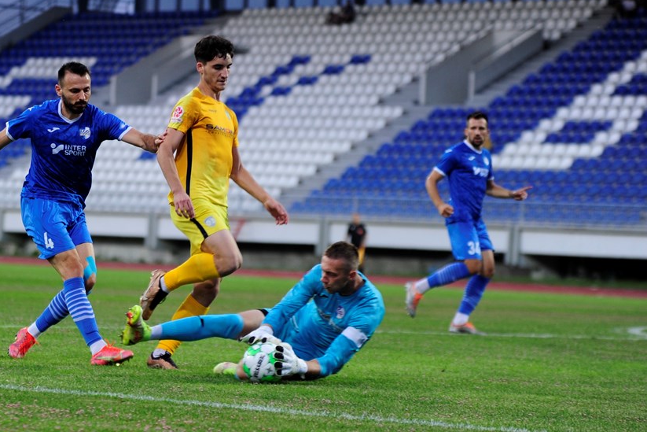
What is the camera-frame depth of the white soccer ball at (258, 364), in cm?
1396.1
